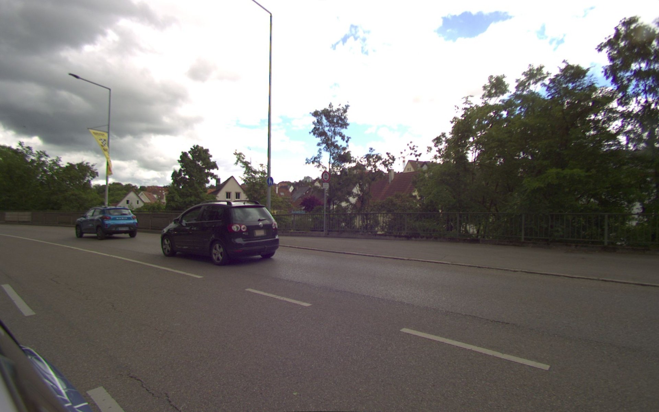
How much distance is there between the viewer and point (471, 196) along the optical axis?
1728cm

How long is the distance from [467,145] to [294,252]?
12047 millimetres

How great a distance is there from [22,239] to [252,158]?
1480 cm

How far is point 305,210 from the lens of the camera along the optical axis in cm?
5978

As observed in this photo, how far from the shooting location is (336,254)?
9.93 meters

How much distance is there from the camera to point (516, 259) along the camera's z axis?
897cm

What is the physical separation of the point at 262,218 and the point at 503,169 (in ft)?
37.2

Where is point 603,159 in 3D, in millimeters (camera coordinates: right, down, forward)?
(9827, -1566, 12073)

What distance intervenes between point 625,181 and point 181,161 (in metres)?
30.9

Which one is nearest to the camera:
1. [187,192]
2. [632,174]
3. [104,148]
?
[632,174]

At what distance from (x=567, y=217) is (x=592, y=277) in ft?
22.3

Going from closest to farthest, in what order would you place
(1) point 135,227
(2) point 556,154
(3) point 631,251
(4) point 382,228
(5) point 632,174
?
(3) point 631,251, (5) point 632,174, (2) point 556,154, (1) point 135,227, (4) point 382,228

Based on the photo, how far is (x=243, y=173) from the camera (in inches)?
1041

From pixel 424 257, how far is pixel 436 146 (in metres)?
14.7

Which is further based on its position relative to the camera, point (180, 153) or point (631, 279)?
point (180, 153)

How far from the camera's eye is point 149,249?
11918mm

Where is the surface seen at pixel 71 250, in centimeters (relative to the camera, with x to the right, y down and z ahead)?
(-883, 155, 1194)

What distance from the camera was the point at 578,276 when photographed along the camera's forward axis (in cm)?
658

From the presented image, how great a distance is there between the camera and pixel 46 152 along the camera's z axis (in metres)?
41.6

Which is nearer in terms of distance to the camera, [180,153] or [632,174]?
[632,174]

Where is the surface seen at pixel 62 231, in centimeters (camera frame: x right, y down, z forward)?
(-1674, 165, 2186)

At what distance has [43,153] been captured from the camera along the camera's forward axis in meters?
41.2

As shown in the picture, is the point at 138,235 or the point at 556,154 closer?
the point at 556,154
